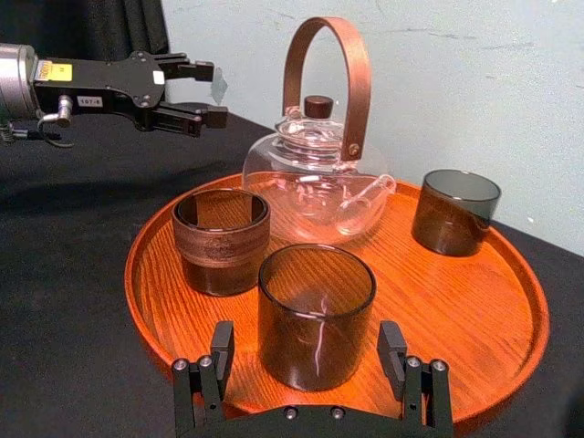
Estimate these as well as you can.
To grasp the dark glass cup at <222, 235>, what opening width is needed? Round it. Approximately 7 centimetres.
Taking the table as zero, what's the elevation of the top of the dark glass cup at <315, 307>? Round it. Its top is 6 centimetres up.
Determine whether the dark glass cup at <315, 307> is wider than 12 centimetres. nope
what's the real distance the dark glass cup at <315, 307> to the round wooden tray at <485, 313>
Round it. Estimated: 13 centimetres.
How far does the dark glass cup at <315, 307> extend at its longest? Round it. About 9 centimetres.
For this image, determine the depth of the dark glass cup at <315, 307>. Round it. Estimated at 25 centimetres.
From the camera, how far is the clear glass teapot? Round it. I'd estimate 31 centimetres.
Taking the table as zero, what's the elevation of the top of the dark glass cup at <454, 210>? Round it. Its top is 6 centimetres up.
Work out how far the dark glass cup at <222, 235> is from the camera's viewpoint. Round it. I'd estimate 24 centimetres.
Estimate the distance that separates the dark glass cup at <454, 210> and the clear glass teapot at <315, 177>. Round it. Somewhere around 13 centimetres.
